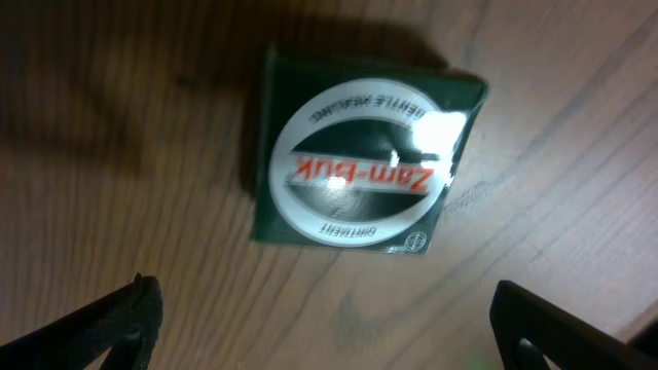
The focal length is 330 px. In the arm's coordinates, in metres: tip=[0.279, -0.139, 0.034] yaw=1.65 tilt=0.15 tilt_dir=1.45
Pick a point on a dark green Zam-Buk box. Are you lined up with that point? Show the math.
Dark green Zam-Buk box: pixel (368, 122)
Where the gripper would land: (309, 217)
Offset right in the picture ≈ 0.015 m
Offset up in the picture ≈ 0.047 m
Picture right, in the arm's axes = (cos(yaw), sin(yaw)) = (cos(1.65), sin(1.65)) = (-0.079, 0.997)
Picture up, in the arm's axes = (-sin(yaw), cos(yaw)) = (-0.997, -0.079)
Move = offset right × picture right + offset up × picture up = 0.015 × (-0.079, 0.997) + 0.047 × (-0.997, -0.079) = (-0.048, 0.011) m
New position = tip + move = (0.279, -0.139) + (-0.048, 0.011) = (0.231, -0.128) m
Length of the move = √((-0.048)² + 0.011²) = 0.049 m
Lined up (within 0.02 m)? 0.049 ≥ 0.02, so no
